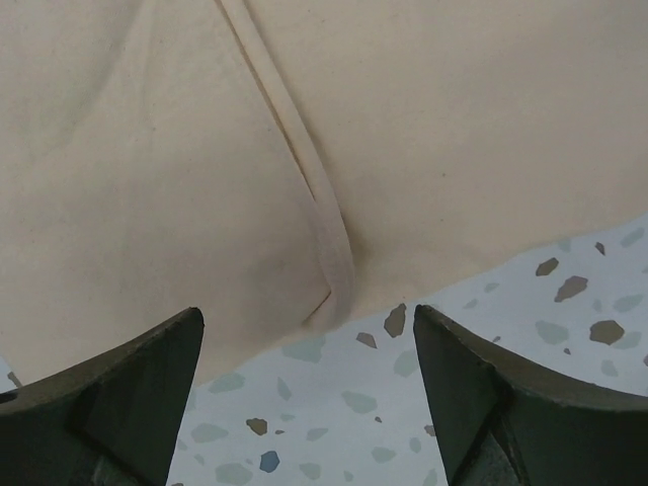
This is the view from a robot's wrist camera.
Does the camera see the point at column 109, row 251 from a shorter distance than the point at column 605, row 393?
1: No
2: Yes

1: No

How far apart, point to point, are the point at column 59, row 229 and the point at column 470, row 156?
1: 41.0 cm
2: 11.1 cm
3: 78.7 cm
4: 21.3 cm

4: 21.3 cm

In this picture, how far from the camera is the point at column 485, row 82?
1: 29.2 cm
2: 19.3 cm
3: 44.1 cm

2: 19.3 cm

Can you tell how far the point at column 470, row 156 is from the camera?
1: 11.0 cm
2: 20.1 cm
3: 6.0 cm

2: 20.1 cm

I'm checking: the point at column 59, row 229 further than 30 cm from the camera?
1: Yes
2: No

2: No

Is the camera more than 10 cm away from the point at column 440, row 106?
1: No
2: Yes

2: Yes

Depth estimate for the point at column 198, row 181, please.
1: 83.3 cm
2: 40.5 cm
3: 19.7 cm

3: 19.7 cm

